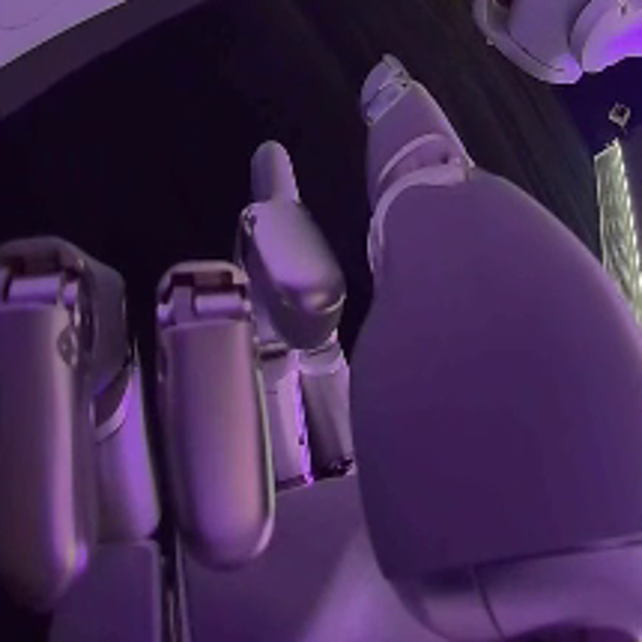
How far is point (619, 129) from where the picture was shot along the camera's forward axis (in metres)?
2.08

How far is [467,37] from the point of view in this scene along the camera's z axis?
1507mm

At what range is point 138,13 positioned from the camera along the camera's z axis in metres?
0.28

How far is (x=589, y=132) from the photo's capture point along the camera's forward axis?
217.9 centimetres

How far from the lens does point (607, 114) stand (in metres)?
2.08
